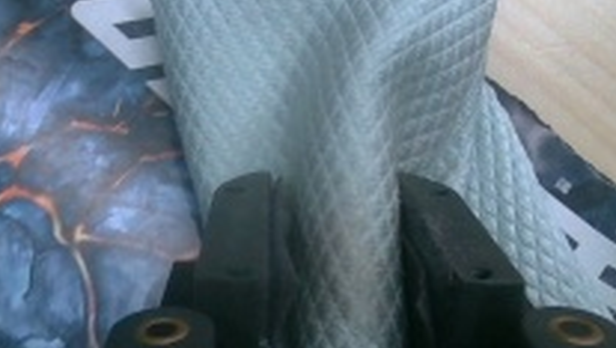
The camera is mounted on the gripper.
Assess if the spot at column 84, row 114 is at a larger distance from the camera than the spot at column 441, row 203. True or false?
True
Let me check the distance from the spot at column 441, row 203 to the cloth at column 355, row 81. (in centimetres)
Around 2.1 centimeters
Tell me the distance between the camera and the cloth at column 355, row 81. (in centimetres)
Around 9.5 centimeters
